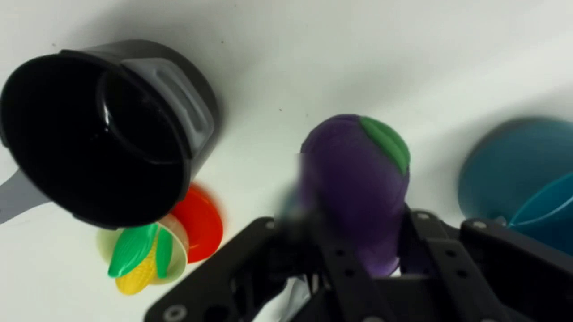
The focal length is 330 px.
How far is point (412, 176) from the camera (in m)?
0.29
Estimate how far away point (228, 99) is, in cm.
26.3
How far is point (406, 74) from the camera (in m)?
0.25
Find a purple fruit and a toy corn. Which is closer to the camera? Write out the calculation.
Purple fruit: pixel (354, 157), depth: about 14.1 cm
Toy corn: pixel (141, 264), depth: about 27.8 cm
Comparison: 14.1 < 27.8
Closer to the camera: purple fruit
